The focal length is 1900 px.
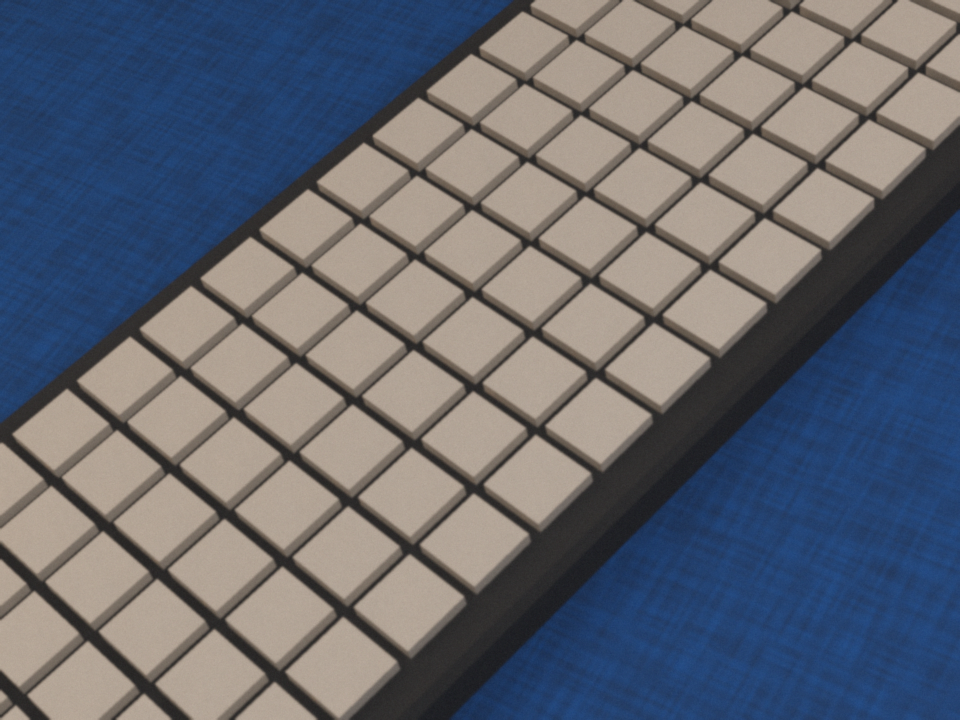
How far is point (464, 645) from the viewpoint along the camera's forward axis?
0.377m

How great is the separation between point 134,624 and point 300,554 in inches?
1.45

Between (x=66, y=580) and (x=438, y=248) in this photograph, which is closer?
(x=66, y=580)

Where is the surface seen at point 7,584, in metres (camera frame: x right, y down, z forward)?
(-0.100, 0.048, 0.402)

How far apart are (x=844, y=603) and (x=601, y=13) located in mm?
175

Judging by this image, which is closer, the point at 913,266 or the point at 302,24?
the point at 913,266

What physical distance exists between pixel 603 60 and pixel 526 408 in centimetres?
10.7

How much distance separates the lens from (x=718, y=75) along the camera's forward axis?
0.464 meters

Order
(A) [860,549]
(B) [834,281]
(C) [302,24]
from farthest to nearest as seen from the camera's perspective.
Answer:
1. (C) [302,24]
2. (B) [834,281]
3. (A) [860,549]

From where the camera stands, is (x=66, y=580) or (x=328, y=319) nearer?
(x=66, y=580)

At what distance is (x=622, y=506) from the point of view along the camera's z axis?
393mm

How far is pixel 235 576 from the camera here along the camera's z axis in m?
0.393

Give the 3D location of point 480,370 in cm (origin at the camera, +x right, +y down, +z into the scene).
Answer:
(0.0, 0.2, 41.6)

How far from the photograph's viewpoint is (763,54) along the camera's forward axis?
0.462m

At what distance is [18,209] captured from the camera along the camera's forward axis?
497 millimetres

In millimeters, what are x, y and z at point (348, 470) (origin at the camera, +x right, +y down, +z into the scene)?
(-28, 24, 405)

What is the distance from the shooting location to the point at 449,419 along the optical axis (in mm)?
409

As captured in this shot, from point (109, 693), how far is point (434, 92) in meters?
0.174

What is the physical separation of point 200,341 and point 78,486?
4.5cm

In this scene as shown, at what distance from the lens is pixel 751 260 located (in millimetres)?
422

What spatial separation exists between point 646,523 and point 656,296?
5.2cm

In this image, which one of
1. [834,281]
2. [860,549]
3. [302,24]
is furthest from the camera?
[302,24]

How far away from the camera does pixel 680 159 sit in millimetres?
445
